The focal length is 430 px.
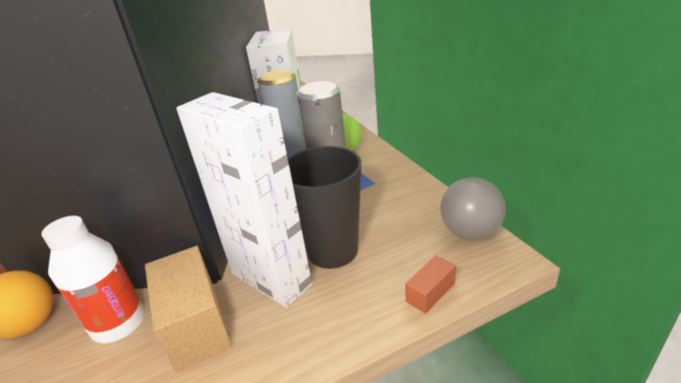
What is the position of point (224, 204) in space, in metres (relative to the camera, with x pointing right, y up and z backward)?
(-0.104, -0.011, -0.382)

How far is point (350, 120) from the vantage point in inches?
24.58

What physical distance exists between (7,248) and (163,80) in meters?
0.247

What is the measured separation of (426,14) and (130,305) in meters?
0.791

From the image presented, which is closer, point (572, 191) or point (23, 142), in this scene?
point (23, 142)

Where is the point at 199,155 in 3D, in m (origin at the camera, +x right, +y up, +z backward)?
(-0.122, 0.031, -0.367)

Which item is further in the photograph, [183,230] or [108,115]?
[183,230]

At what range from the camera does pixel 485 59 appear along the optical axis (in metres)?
0.784

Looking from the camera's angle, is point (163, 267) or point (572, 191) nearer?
point (163, 267)

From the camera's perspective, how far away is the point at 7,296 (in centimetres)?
38.5

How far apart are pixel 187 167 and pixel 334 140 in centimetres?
20.3

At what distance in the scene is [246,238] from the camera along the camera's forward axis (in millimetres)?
388

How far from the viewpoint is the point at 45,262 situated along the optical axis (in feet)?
1.419

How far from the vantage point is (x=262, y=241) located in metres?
0.370

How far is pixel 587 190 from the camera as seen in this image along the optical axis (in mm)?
671

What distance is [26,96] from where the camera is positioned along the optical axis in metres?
0.334
